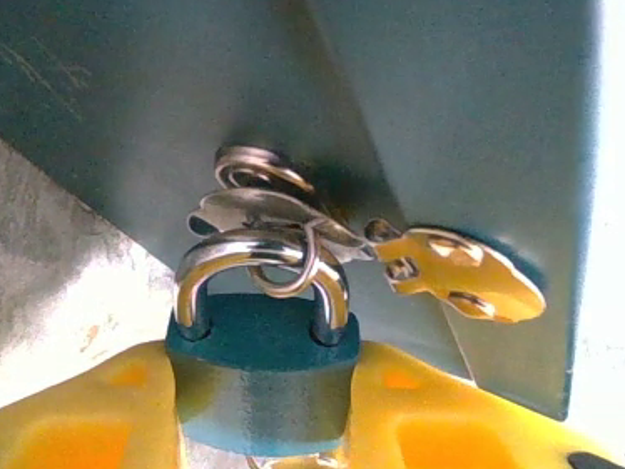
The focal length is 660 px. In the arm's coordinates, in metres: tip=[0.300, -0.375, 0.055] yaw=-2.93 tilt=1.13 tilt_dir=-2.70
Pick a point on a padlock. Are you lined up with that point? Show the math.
Padlock: pixel (264, 364)
Going straight down, the gripper lands at: (57, 322)
Error right in the picture ≈ -0.008 m (measured parallel to the ground, though from here the point appears right of the landing spot)
Error up in the picture ≈ 0.009 m (measured parallel to the ground, though from here the point appears below the landing spot)
Picture right, in the arm's axes = (cos(yaw), sin(yaw)) = (cos(-2.93), sin(-2.93)) = (-0.978, -0.210)
Picture up, in the arm's axes = (-sin(yaw), cos(yaw)) = (0.210, -0.978)
Move = error right · picture right + error up · picture up = -0.008 · (-0.978, -0.210) + 0.009 · (0.210, -0.978) = (0.010, -0.007) m
Goal = tip + move = (0.300, -0.375) + (0.010, -0.007) = (0.310, -0.382) m
Length of the move = √(0.010² + (-0.007)²) = 0.012 m
Lined up (within 0.02 m)? 0.012 < 0.02, so yes
